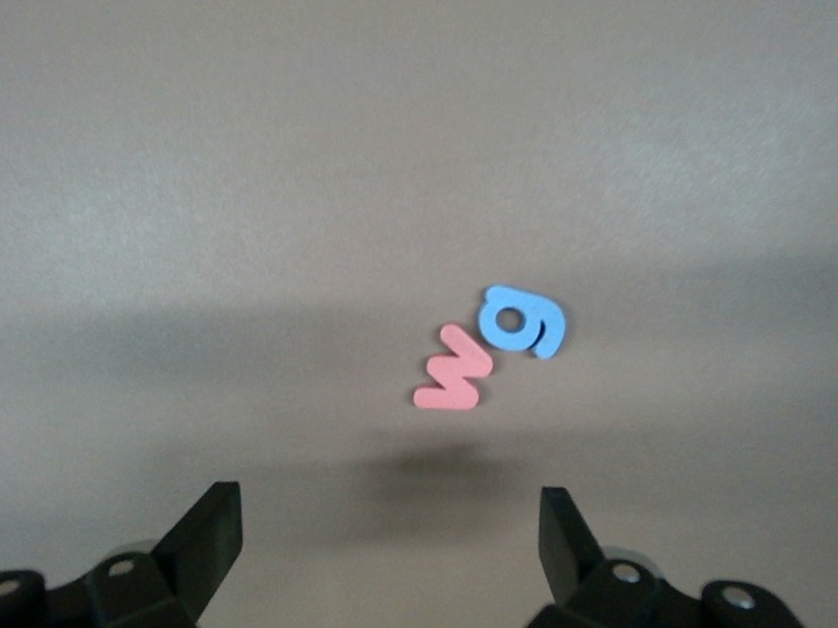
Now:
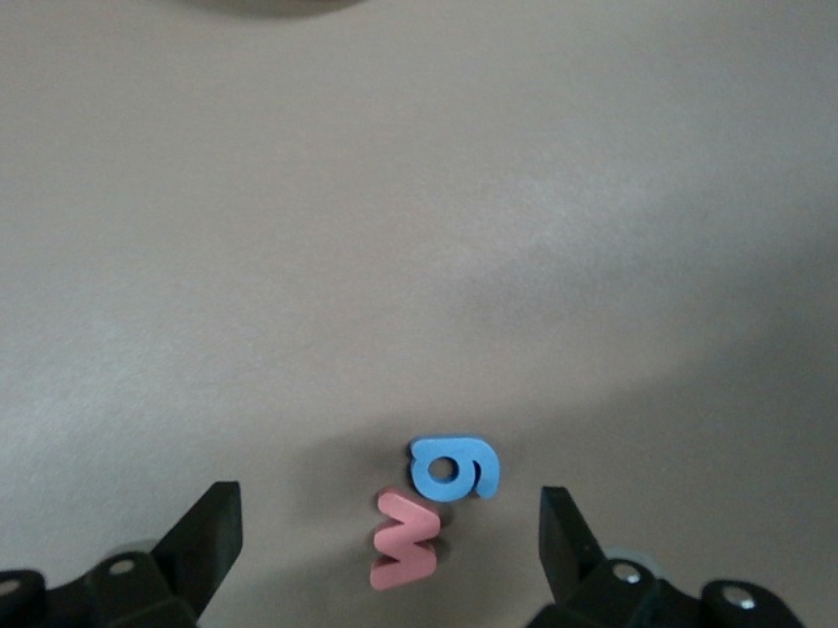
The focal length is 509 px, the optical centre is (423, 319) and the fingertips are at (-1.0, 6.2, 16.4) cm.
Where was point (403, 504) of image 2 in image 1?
[464, 340]
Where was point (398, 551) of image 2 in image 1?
[447, 380]
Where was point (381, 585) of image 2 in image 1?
[423, 404]
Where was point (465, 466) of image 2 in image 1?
[532, 323]
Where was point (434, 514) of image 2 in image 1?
[488, 357]
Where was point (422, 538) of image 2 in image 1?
[471, 375]
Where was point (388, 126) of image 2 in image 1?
out of view
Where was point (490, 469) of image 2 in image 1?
[554, 332]
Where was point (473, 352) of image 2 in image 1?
[573, 217]
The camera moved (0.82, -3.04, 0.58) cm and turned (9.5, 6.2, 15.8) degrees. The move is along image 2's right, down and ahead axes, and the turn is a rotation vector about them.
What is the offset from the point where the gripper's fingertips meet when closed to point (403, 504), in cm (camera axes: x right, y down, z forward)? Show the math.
Match in image 1: (464, 340)
Lens distortion: small
Corrected for the turn = (464, 340) rotated by (-9.5, -6.2, -15.8) degrees = (426, 420)
Parallax in y = 420 - 504 = -84 px
Pixels from centre = 420 - 319 = 101 px
Depth = (focal length * move down - pixels from centre * move ahead) / parallax = (509 * (-3.04) - 101 * 0.58) / (-84) = (-1547.36 - 58.58) / (-84) = -1605.94 / (-84) = 19.1 cm
Right of the camera = (x - centre x) * depth / focal length = (403 - 423) * 19.1 / 509 = -0.8 cm
Down from the camera = (y - centre y) * depth / focal length = (504 - 319) * 19.1 / 509 = 6.9 cm
From the fingertips = (right, down, depth) - fingertips = (-0.8, 6.9, 19.1) - (-1.0, 6.2, 16.4) = (0.2, 0.7, 2.7) cm
Is that point where the fingertips would close? no
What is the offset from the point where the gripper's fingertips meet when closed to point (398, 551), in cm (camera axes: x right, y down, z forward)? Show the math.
Match in image 1: (447, 380)
Lens distortion: small
Corrected for the turn = (447, 380) rotated by (-9.5, -6.2, -15.8) degrees = (420, 465)
Parallax in y = 465 - 551 = -86 px
Pixels from centre = 465 - 319 = 146 px
Depth = (focal length * move down - pixels from centre * move ahead) / parallax = (509 * (-3.04) - 146 * 0.58) / (-86) = (-1547.36 - 84.68) / (-86) = -1632.04 / (-86) = 19.0 cm
Right of the camera = (x - centre x) * depth / focal length = (398 - 423) * 19.0 / 509 = -0.9 cm
Down from the camera = (y - centre y) * depth / focal length = (551 - 319) * 19.0 / 509 = 8.7 cm
From the fingertips = (right, down, depth) - fingertips = (-0.9, 8.7, 19.0) - (-1.0, 6.2, 16.4) = (0.1, 2.5, 2.6) cm
Is that point where the fingertips would close? no
